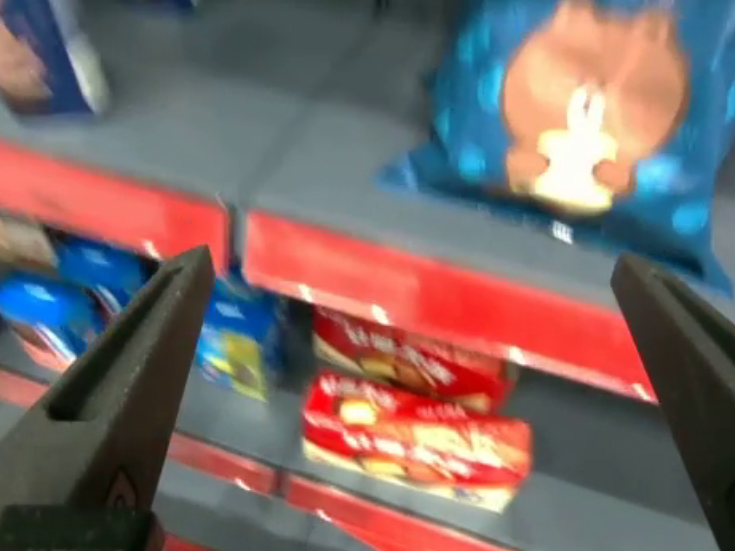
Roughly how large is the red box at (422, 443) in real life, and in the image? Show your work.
Physical span ≈ 23.6 cm
Endpoints: (302, 412), (528, 471)
Span in pixels = sqrt((528 - 302)^2 + (471 - 412)^2) = 234 px
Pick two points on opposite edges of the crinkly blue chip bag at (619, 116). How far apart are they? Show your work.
Physical span ≈ 15.3 cm
Endpoints: (436, 81), (732, 138)
Span in pixels = sqrt((732 - 436)^2 + (138 - 81)^2) = 301 px
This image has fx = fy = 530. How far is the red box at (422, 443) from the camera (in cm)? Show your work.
Distance = focal length * physical span / span in pixels = 530 * 23.6 / 234 = 53.5 cm
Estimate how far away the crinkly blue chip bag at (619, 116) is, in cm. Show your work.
Distance = focal length * physical span / span in pixels = 530 * 15.3 / 301 = 26.9 cm
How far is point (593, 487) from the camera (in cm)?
63.2
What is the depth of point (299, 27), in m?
0.454
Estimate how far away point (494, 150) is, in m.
0.273
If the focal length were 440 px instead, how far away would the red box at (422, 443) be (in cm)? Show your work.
Distance = focal length * physical span / span in pixels = 440 * 23.6 / 234 = 44.4 cm
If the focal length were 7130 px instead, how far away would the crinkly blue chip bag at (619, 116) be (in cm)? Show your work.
Distance = focal length * physical span / span in pixels = 7130 * 15.3 / 301 = 362.4 cm
